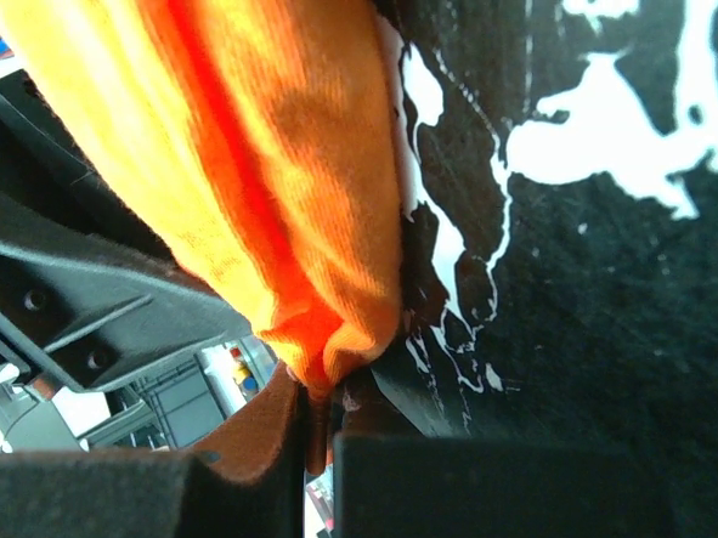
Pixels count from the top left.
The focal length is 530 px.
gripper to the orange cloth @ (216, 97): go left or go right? left
